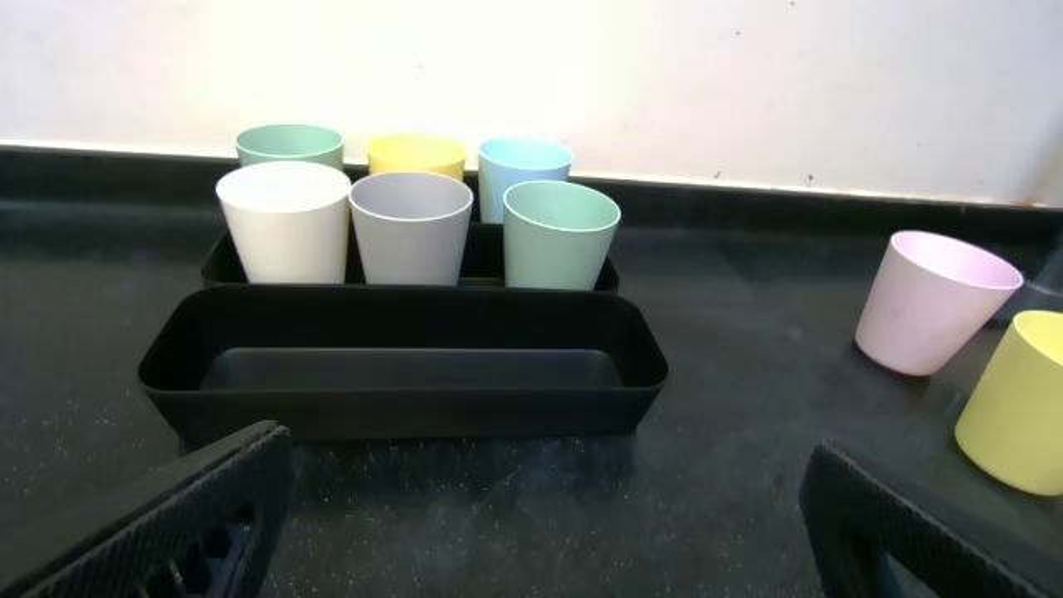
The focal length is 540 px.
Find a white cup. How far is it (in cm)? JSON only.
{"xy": [283, 196], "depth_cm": 34.8}
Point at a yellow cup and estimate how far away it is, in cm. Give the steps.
Position in the image: (1009, 426)
Opposite edges: (1009, 328), (1009, 484)
Span in the image = 484 - 328 = 156 px
Actual span ≈ 8.9 cm
Distance = focal length × actual span / span in the image = 540 × 8.9 / 156 = 30.8 cm
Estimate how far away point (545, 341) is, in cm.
34.8
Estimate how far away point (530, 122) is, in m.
0.473
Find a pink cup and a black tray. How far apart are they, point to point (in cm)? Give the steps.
Pink cup: at (947, 283), depth ≈ 33.2 cm
Black tray: at (349, 362), depth ≈ 32.4 cm
Gap in the image plane ≈ 37.2 cm
Depth gap = 33.2 - 32.4 = 0.8 cm
Straight-line distance = √(gap in the image plane² + depth gap²) = √(37.2² + 0.8²) = 37.2 cm
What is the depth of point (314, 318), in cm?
31.9
